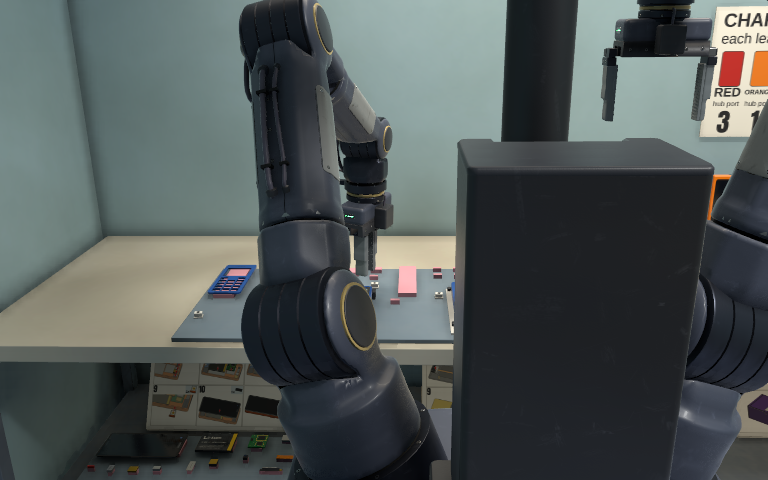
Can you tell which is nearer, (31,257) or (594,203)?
(594,203)

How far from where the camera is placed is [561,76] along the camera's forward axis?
0.493 meters

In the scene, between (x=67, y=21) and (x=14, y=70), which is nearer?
(x=14, y=70)

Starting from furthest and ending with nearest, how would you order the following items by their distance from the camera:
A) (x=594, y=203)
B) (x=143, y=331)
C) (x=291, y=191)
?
(x=143, y=331)
(x=291, y=191)
(x=594, y=203)

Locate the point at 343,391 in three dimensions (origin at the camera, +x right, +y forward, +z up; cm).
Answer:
(-4.0, 65.4, -14.8)

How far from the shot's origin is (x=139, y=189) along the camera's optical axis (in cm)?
150.5

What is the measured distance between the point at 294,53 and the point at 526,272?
45.0 centimetres

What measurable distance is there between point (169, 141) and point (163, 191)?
116mm

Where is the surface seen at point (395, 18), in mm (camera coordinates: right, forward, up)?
(24, 1369, 453)

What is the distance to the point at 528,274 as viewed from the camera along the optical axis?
0.380 m

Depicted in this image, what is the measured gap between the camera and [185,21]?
1.387 m

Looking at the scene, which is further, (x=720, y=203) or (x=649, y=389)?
(x=720, y=203)

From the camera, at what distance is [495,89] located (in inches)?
55.34

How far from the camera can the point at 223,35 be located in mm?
1393

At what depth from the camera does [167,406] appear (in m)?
1.464

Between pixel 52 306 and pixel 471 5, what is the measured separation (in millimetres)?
975

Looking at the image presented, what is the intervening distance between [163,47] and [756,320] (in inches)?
48.18

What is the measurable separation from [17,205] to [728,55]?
4.618 feet

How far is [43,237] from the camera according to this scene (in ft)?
4.253

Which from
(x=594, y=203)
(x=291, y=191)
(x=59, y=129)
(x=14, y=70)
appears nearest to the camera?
(x=594, y=203)

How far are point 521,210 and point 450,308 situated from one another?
2.442ft

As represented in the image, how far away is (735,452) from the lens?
1360 millimetres

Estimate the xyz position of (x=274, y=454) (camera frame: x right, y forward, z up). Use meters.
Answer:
(-0.222, 1.360, -0.436)
